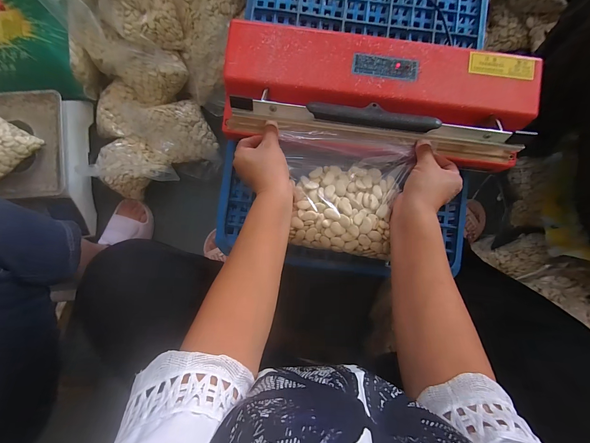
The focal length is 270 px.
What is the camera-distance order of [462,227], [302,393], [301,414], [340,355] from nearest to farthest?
[301,414] → [302,393] → [462,227] → [340,355]

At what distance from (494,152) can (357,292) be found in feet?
1.19

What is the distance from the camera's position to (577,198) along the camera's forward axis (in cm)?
59.6

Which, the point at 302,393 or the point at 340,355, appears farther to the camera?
the point at 340,355

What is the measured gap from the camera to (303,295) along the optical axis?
62.1cm

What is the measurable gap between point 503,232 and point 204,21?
964 millimetres

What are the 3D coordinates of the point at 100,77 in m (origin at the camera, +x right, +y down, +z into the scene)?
(-0.520, -0.383, 0.720)

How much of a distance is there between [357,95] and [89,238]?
72.9 cm

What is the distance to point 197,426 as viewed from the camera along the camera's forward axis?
211 millimetres

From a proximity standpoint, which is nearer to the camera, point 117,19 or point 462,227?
point 462,227

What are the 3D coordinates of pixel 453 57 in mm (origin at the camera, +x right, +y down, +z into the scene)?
(213, -220, 364)

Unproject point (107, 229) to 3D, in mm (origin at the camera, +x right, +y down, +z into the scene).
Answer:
(-471, 21, 679)

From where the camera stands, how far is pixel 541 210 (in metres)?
0.69

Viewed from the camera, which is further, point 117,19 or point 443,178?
point 117,19

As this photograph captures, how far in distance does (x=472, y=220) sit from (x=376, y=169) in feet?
1.50

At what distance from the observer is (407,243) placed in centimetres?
33.8

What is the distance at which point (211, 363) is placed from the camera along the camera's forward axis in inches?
10.44

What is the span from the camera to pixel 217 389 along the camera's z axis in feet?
0.80

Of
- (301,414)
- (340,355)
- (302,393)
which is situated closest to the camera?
(301,414)

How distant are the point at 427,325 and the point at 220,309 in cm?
23.5

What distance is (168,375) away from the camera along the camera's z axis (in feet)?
0.83

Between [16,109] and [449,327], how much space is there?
96.6 cm

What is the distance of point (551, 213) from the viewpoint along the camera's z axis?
2.193ft
